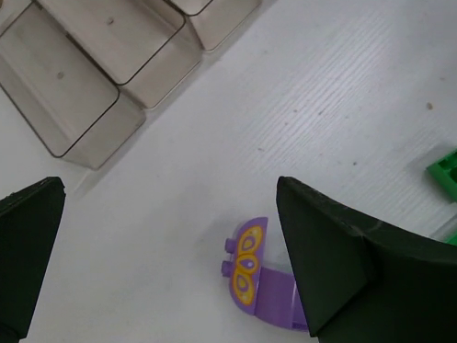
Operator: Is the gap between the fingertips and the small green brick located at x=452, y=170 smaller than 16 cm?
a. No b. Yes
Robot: a. No
